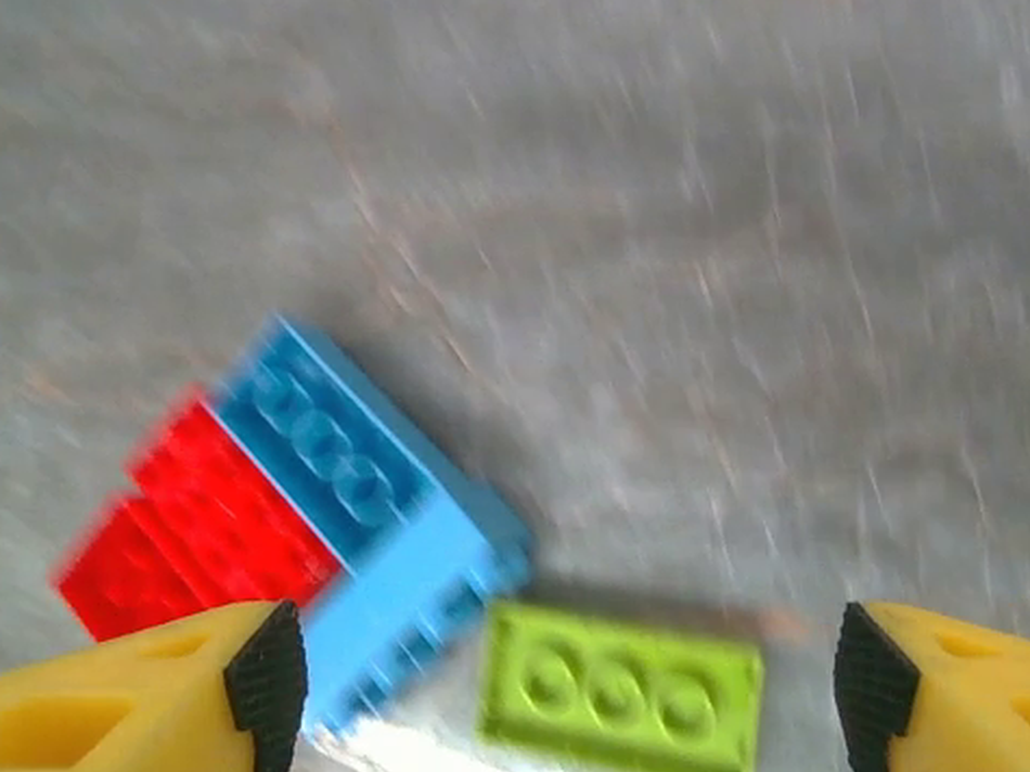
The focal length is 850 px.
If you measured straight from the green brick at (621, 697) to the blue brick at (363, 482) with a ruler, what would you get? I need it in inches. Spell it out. Three inches
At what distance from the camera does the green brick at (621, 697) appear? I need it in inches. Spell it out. Eight inches
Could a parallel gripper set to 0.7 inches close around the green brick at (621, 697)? No
